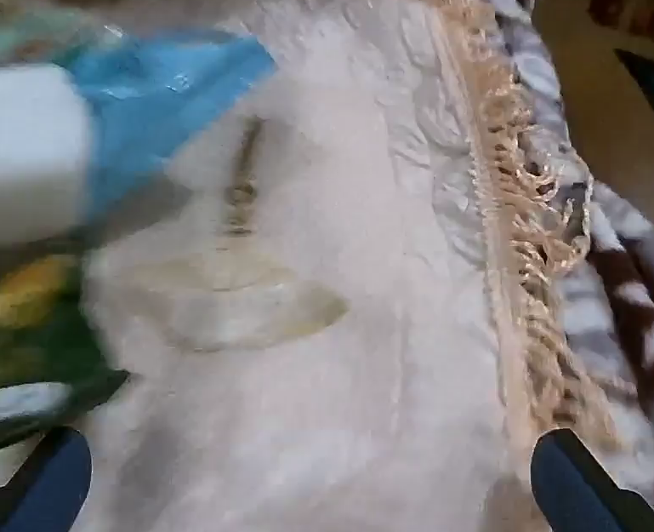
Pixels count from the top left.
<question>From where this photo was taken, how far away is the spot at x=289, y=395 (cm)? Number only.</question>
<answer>12.9</answer>
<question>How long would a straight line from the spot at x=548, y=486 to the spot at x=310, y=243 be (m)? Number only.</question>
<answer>0.099</answer>
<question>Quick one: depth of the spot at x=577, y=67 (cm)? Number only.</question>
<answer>25.0</answer>
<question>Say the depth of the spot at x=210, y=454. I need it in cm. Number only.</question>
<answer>12.0</answer>
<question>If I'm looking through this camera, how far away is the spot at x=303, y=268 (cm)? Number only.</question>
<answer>15.6</answer>
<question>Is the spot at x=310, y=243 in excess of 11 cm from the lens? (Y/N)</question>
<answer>Y.</answer>
